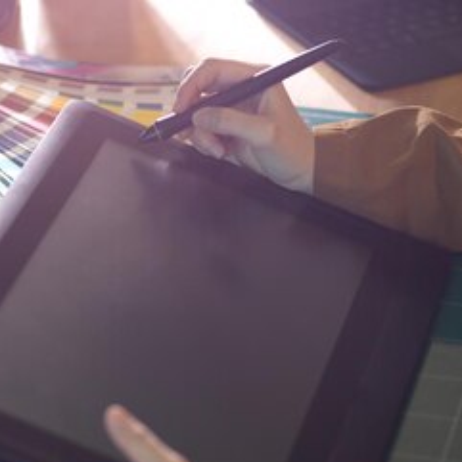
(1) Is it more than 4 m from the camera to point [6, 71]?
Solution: Nope
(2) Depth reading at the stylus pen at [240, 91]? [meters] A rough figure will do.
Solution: It's 1.5 m away.
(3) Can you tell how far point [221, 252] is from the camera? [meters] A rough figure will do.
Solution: Estimated at 1.4 m.
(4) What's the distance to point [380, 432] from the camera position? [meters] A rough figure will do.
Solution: 1.3 m from the camera.
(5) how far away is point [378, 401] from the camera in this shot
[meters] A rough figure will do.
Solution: Maybe 1.3 m.
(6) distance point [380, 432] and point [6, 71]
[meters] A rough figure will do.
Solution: approx 0.5 m
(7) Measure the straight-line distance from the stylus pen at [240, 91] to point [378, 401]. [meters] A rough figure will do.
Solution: 0.3 m
